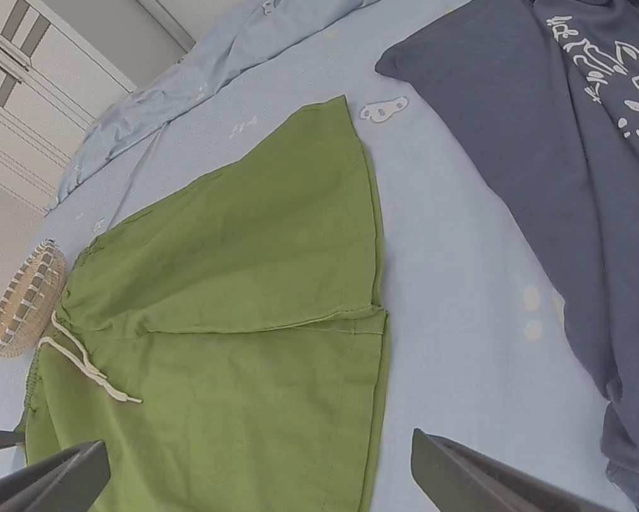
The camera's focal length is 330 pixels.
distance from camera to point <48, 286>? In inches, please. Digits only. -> 17.2
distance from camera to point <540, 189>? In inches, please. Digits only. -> 7.8
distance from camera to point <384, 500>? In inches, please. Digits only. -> 5.9
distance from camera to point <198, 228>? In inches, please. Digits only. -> 12.1
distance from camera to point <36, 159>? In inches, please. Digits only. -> 57.4
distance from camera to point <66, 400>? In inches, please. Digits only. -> 11.0
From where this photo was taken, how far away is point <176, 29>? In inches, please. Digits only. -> 55.2
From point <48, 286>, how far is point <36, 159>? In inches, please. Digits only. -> 66.9
